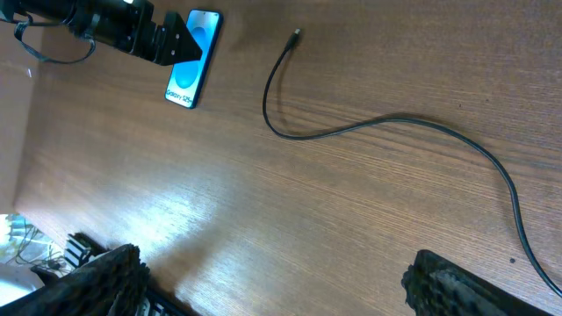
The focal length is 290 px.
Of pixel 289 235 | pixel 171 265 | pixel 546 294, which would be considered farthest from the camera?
pixel 171 265

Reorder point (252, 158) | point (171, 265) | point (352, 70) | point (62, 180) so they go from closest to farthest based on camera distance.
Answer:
point (352, 70) → point (252, 158) → point (171, 265) → point (62, 180)

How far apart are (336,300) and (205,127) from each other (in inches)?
12.26

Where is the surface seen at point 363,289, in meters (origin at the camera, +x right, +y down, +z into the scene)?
(0.096, 0.150, 0.322)

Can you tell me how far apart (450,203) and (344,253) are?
12.7cm

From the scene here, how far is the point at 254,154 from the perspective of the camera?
0.407 meters

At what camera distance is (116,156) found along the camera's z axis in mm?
572

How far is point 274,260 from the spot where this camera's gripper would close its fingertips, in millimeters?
303

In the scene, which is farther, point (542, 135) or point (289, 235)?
point (289, 235)

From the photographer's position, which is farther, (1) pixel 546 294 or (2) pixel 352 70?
(2) pixel 352 70

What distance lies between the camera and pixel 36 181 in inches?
29.17

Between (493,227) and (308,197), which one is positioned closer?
(493,227)

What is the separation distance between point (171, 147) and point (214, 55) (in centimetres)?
17.1

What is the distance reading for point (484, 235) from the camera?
0.271m

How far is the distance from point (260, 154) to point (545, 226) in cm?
31.0

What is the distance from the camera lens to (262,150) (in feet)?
1.316

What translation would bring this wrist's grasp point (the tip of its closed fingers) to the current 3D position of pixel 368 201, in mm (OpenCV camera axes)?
(103, 16, 231)

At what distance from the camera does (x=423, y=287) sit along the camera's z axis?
8.8cm

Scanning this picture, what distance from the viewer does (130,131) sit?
55.5cm

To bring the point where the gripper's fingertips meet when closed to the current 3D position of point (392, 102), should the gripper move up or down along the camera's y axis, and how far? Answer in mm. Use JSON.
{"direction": "up", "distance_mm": 97}

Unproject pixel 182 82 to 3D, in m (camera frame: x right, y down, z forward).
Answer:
(-0.163, -0.128, 0.483)

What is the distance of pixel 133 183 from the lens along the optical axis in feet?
1.772

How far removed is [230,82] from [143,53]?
0.128 meters

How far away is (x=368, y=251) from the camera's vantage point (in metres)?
0.322

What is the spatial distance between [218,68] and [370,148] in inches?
10.74

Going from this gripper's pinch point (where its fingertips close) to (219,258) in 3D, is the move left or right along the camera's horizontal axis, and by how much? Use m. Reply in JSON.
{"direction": "left", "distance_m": 0.087}

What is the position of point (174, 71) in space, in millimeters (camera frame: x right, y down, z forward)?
(-181, -149, 495)
